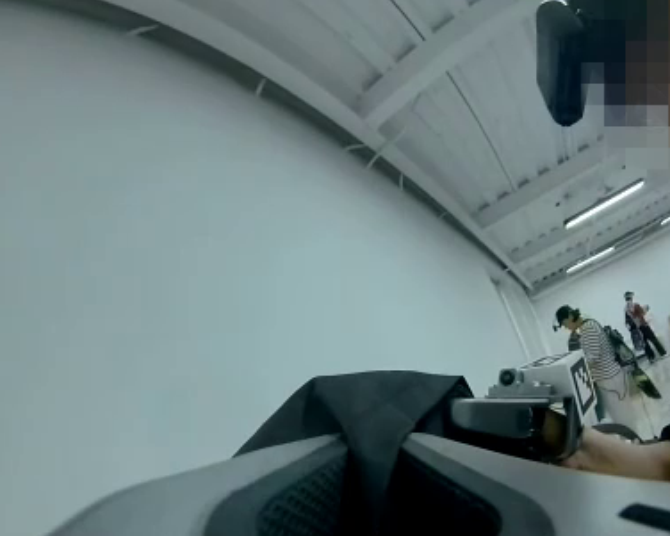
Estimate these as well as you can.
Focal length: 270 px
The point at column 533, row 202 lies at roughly 2.327 metres from the camera.
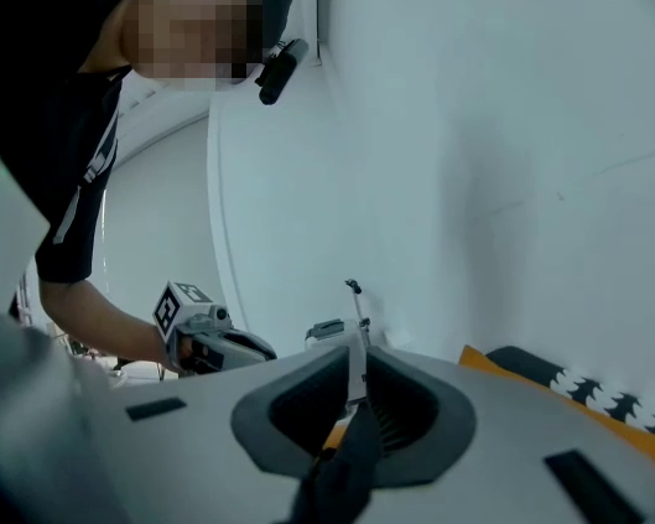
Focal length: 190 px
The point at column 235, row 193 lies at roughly 1.167 metres from the camera.
